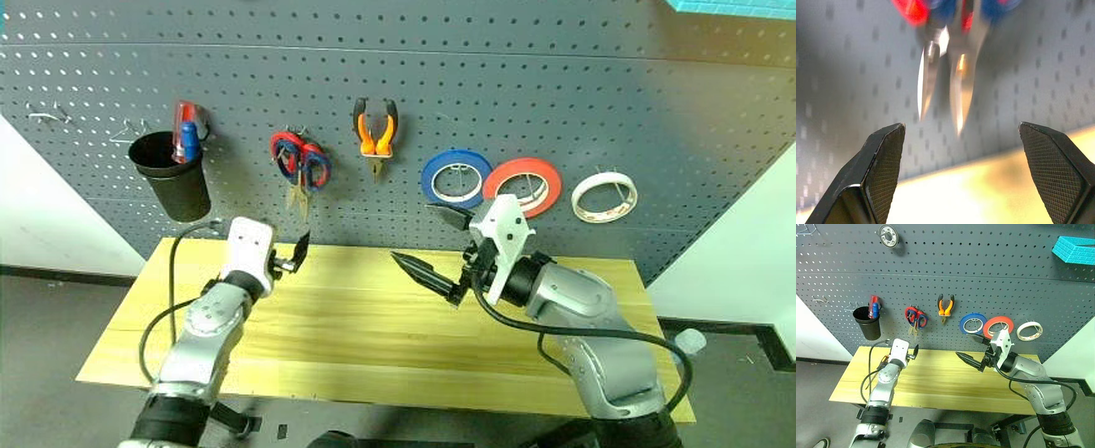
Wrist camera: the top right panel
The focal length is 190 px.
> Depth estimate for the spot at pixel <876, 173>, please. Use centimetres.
6.5
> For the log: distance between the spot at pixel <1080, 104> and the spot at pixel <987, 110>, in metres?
0.134
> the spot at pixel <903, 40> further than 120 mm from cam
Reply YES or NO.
YES
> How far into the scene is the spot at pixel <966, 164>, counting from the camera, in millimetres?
279
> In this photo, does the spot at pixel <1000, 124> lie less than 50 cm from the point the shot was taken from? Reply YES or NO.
YES
